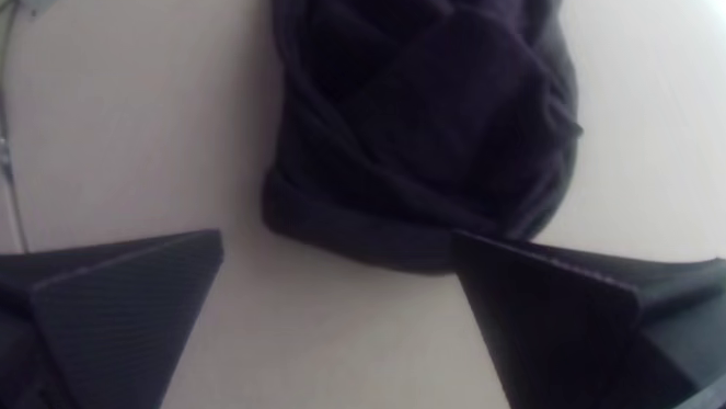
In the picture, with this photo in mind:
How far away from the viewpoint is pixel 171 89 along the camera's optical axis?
235 millimetres

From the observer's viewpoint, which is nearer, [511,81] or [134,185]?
[511,81]

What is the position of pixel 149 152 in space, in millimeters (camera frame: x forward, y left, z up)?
(234, 151, 32)

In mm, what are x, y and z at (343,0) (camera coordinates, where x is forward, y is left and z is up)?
(171, 9, 103)

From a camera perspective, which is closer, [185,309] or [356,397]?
[185,309]

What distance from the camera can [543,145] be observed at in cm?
15.3

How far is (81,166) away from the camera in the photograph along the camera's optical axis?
0.236 meters

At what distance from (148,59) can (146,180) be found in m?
0.094

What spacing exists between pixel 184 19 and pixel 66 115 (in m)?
0.135

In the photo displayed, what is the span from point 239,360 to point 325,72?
0.621ft

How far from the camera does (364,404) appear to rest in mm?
225

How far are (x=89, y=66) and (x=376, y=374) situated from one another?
324 millimetres

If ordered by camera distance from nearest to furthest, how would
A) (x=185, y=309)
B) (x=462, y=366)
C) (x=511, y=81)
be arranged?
(x=185, y=309), (x=511, y=81), (x=462, y=366)

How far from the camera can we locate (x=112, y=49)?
23.8cm

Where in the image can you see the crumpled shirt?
(438, 103)

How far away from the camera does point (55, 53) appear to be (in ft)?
0.789

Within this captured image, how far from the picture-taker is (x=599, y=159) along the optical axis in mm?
228

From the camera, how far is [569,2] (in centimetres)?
23.2
